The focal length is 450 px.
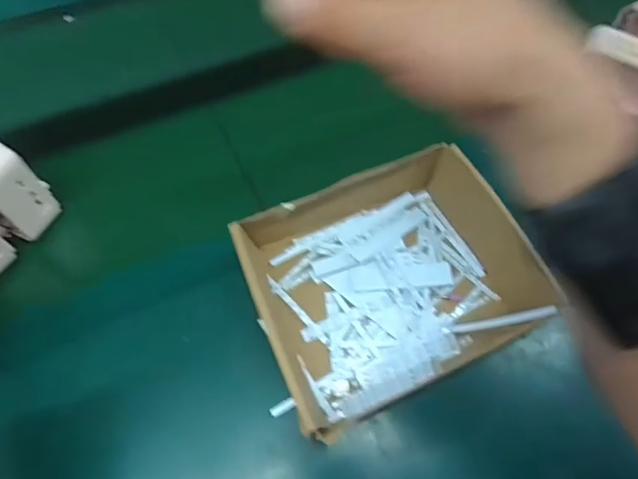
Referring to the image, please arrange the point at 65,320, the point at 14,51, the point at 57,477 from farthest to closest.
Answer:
the point at 14,51 > the point at 65,320 > the point at 57,477

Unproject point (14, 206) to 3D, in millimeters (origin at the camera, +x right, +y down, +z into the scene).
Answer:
(-264, -29, 394)

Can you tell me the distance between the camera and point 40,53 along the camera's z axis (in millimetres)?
590

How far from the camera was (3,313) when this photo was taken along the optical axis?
0.402m

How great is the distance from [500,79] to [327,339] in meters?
0.261

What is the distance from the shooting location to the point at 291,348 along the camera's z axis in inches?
14.91

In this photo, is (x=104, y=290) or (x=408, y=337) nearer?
(x=408, y=337)

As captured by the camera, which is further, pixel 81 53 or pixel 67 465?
pixel 81 53

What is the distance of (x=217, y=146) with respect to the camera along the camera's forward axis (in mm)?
518

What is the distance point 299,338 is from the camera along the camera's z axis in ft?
1.261

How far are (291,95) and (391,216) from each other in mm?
187

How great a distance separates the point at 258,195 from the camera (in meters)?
0.522

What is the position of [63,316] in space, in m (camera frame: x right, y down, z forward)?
(-0.244, 0.073, 0.433)

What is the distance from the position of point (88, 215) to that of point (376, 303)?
0.312 m

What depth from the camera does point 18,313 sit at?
411 millimetres

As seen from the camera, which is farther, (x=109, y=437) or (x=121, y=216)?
(x=121, y=216)

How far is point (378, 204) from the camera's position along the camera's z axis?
1.435 feet

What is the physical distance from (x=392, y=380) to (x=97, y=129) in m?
0.394

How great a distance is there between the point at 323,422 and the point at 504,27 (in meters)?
0.290

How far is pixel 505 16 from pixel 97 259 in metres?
0.436

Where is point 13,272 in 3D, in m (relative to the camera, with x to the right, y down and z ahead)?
(-0.286, 0.031, 0.424)

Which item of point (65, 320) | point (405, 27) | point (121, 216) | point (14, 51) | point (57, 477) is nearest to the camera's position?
point (405, 27)

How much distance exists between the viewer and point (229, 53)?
608 millimetres
